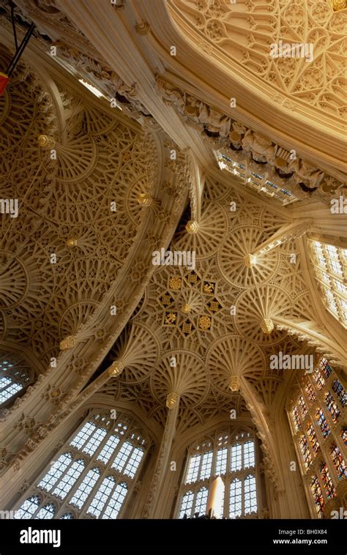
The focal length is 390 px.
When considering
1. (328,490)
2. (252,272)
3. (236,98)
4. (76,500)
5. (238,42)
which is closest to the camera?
(236,98)

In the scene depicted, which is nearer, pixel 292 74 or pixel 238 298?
pixel 292 74

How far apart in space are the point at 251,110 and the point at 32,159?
482 inches

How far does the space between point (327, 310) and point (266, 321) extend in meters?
2.26

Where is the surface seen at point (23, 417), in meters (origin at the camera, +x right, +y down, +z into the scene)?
(-4.86, 4.55, 12.66)

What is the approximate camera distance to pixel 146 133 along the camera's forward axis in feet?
46.9

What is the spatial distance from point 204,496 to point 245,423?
405 centimetres

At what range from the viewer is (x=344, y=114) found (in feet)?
30.2

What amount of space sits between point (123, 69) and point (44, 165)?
10.4 m

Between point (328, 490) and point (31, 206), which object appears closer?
point (328, 490)

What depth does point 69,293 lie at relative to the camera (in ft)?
57.5

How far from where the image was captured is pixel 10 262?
17250 mm

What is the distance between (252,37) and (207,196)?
21.9ft

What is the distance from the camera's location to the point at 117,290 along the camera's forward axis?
1662 cm

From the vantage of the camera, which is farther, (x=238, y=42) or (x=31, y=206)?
(x=31, y=206)

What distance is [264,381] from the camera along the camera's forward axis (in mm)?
16859

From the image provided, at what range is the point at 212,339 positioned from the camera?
17.0 meters

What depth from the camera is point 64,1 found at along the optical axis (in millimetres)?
6773

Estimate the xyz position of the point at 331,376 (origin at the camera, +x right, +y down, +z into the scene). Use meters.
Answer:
(5.55, 3.49, 13.70)

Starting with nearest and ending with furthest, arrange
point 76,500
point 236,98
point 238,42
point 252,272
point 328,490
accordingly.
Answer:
point 236,98 < point 238,42 < point 328,490 < point 76,500 < point 252,272

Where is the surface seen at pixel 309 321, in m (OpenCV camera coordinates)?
(5.11, 1.64, 14.66)

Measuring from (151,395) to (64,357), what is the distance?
5.04m

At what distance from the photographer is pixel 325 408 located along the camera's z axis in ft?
43.0
